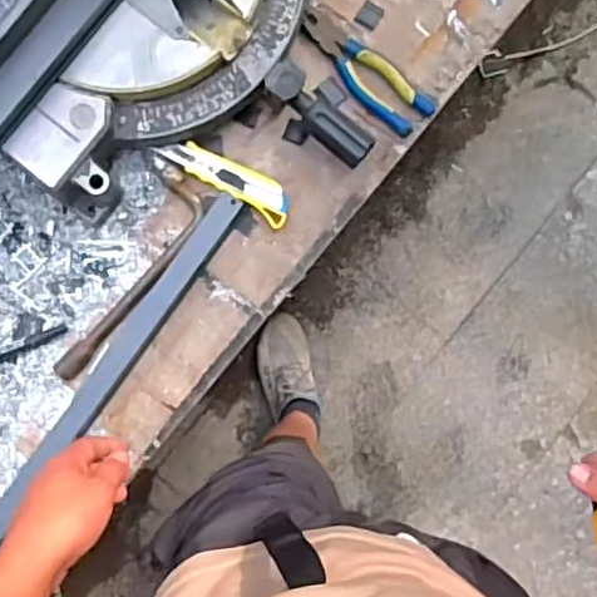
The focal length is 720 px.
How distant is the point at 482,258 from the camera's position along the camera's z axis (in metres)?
1.516

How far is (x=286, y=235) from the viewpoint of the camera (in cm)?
79.6

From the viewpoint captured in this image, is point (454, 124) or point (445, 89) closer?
point (445, 89)

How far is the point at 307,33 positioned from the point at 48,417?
51.1 cm

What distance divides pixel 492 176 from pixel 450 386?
449mm

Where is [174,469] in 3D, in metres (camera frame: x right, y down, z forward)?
(-0.254, 0.351, 1.463)

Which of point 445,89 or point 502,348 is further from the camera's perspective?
point 502,348

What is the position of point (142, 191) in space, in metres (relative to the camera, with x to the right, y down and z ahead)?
(-0.174, -0.119, 0.790)

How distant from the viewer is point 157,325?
30.69 inches

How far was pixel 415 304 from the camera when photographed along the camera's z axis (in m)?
1.506

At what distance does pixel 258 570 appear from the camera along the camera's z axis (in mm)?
590

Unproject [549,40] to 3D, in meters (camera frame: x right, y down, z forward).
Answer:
(0.533, -0.548, 1.555)

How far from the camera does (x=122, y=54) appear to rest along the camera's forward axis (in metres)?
0.722

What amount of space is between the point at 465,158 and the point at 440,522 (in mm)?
756

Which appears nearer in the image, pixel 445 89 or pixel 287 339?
pixel 445 89

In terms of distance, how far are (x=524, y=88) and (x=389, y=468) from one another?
2.780 ft

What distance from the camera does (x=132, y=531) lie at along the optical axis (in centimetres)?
145.8

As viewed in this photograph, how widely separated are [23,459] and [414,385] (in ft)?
2.944

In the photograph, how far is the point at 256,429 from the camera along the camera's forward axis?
57.52 inches

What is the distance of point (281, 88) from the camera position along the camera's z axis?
2.388ft

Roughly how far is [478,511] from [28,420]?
102.0cm
